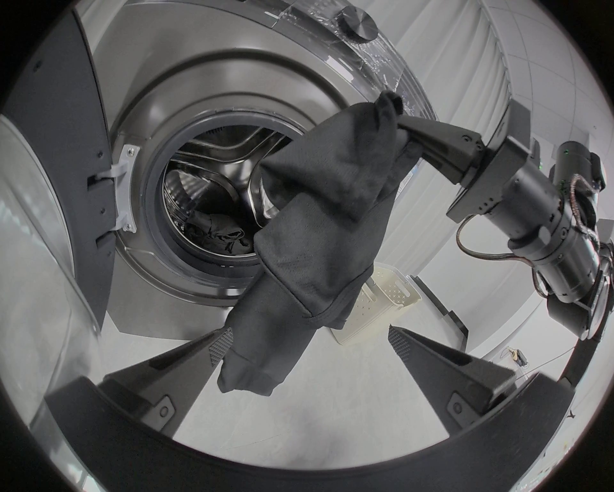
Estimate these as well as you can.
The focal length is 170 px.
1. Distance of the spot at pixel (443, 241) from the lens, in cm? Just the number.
174.4
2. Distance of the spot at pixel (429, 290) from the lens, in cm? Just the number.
192.7
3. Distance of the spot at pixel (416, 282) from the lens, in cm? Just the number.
210.5
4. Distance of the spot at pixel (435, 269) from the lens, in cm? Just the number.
189.8
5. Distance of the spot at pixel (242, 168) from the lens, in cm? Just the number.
45.4
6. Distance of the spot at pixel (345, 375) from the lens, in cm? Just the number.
58.8
